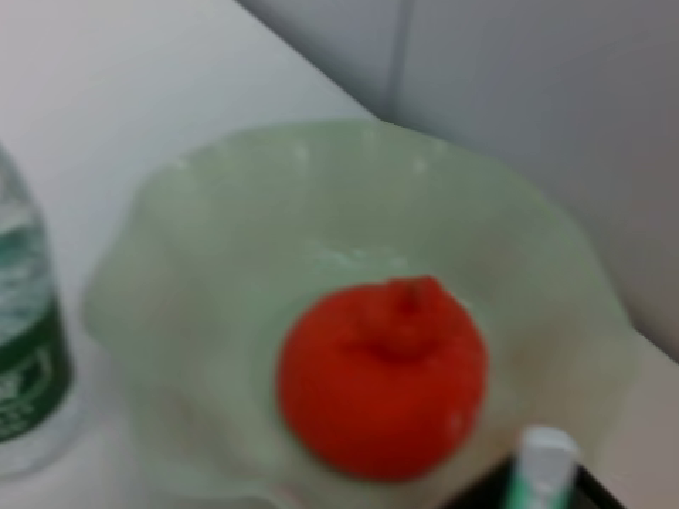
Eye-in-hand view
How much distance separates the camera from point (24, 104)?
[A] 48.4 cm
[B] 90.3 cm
A
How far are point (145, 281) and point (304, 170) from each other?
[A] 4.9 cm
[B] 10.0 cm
B
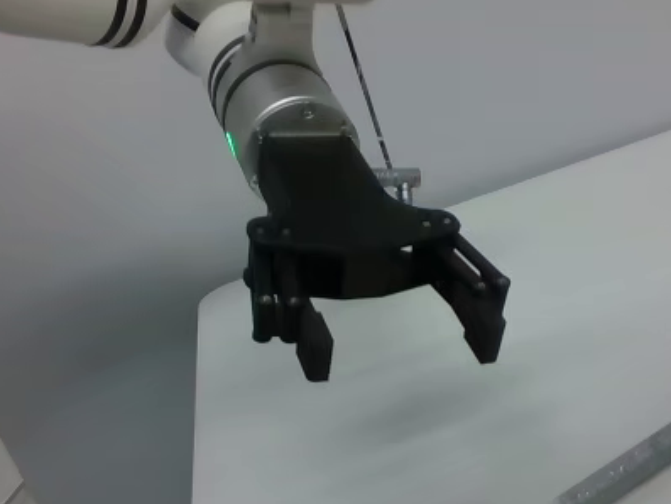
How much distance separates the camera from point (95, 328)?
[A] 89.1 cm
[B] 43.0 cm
A
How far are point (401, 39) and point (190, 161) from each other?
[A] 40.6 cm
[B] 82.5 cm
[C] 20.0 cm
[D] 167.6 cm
C
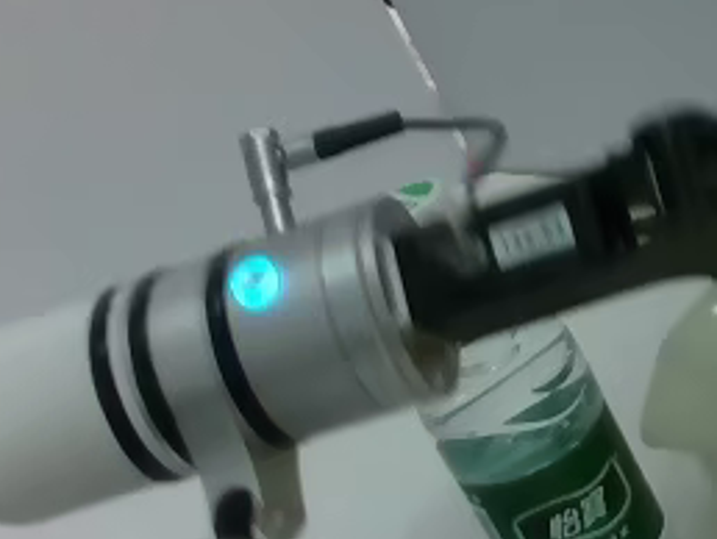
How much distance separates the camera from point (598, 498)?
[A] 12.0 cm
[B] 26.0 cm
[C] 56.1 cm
C
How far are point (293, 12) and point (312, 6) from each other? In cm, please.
1.4 cm
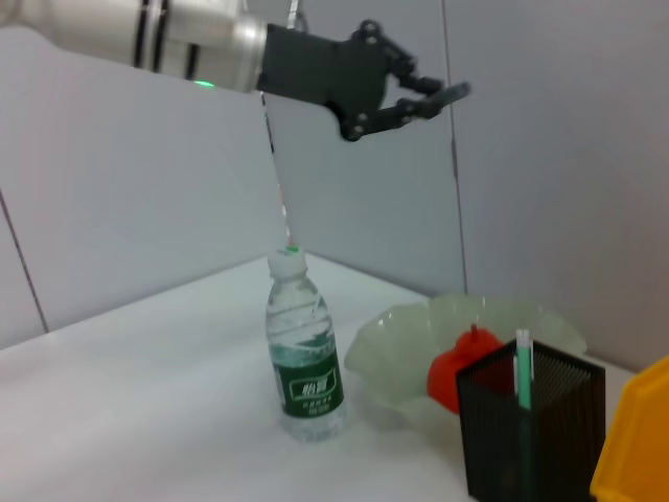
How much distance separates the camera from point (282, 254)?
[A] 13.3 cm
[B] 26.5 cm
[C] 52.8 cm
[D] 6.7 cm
C
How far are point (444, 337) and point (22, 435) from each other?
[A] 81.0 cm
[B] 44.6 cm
B
